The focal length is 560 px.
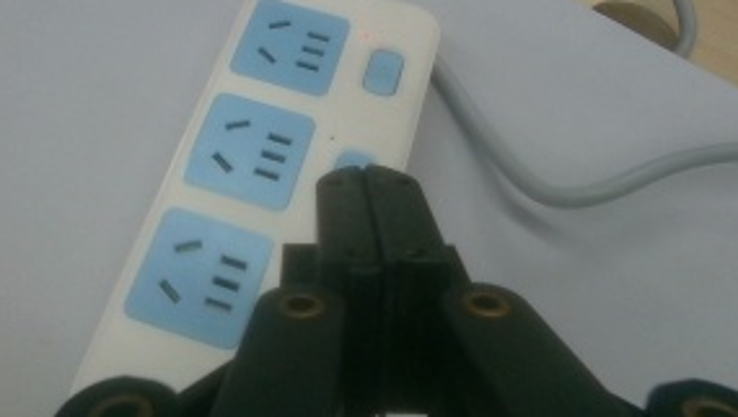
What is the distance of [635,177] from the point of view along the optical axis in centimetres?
19.8

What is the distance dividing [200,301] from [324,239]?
8.1cm

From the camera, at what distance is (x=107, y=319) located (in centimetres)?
15.2

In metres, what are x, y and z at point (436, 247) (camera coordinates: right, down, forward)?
(0.010, 0.006, 0.088)

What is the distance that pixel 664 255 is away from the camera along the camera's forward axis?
0.22m

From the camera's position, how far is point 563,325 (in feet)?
0.66

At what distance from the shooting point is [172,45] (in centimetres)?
21.8

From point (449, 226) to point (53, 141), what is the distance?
149 millimetres

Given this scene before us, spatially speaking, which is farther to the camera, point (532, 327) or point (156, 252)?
point (156, 252)

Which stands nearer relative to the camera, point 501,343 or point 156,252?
point 501,343

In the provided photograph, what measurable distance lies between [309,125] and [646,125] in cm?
14.2

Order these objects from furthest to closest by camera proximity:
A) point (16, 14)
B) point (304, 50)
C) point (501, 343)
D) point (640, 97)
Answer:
point (640, 97)
point (16, 14)
point (304, 50)
point (501, 343)

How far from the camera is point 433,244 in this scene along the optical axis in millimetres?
89

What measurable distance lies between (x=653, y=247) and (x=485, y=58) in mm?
96

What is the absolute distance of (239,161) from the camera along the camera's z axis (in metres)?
0.17

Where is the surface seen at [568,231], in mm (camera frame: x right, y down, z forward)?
(72, 8, 214)

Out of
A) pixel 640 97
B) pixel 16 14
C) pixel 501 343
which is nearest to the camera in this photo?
pixel 501 343

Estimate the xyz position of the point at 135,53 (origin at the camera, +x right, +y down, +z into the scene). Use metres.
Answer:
(-0.094, -0.062, 0.215)

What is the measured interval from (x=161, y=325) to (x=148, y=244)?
0.02m

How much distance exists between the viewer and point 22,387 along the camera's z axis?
0.17 meters

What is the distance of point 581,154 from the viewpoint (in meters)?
0.23

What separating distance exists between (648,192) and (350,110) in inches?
4.79

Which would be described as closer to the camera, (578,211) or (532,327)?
(532,327)
